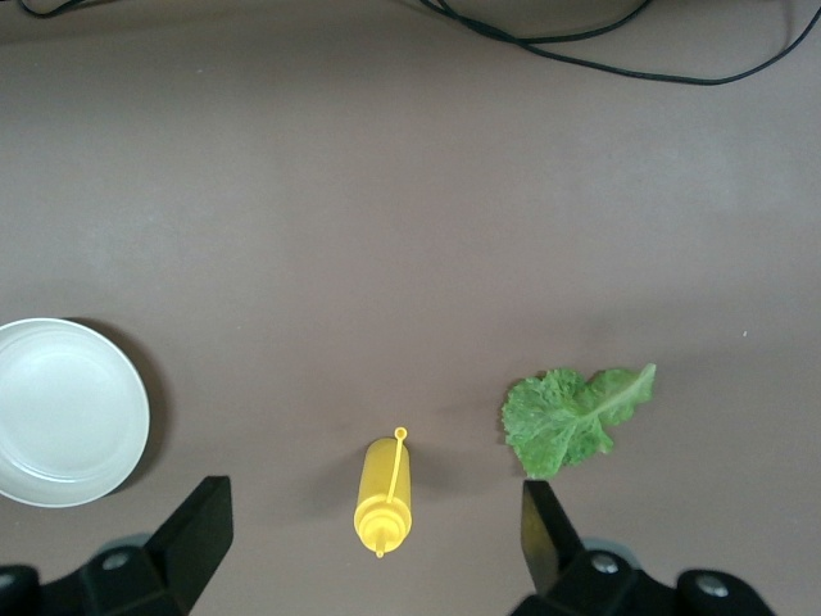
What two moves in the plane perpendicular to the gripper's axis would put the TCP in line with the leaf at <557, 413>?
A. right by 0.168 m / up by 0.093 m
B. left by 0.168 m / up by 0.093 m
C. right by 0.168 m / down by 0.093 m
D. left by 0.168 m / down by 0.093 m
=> C.
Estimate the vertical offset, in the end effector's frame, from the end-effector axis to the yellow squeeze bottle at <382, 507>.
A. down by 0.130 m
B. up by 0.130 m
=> A.
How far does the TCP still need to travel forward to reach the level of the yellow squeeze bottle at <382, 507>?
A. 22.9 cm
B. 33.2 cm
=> A.
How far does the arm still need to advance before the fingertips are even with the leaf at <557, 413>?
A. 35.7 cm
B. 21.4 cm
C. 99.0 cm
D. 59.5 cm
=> A.
